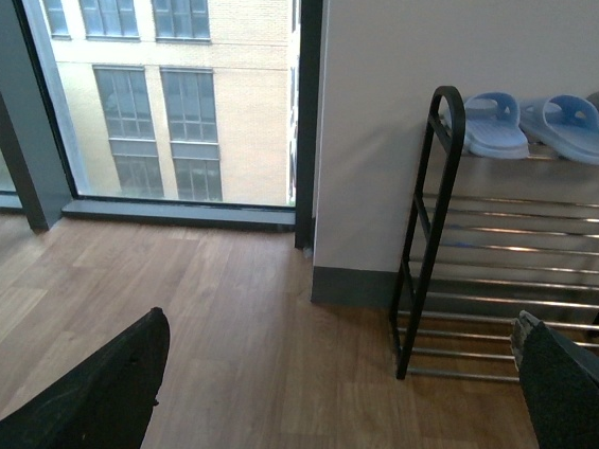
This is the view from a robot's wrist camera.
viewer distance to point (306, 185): 1105 millimetres.
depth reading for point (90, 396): 69 millimetres.
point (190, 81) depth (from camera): 1232 millimetres.
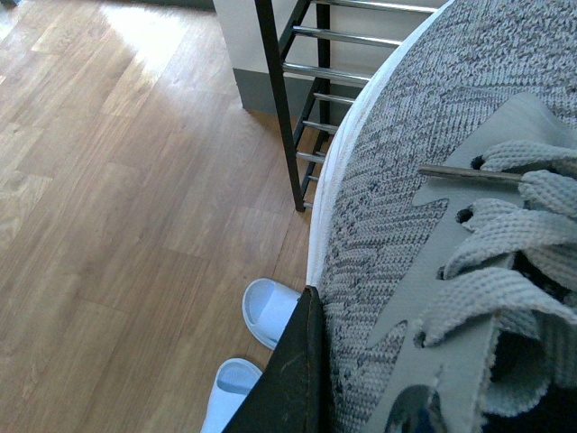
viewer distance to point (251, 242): 672 millimetres.
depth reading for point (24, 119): 901 millimetres.
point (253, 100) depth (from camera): 773 millimetres.
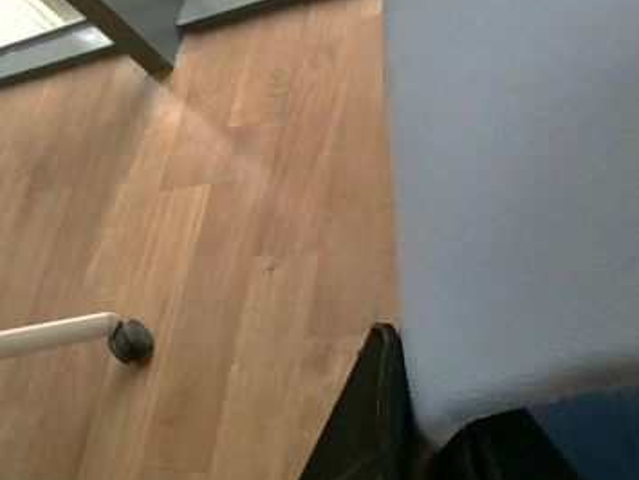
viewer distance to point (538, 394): 72 millimetres.
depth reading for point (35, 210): 1298 millimetres.
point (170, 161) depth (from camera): 1142 millimetres.
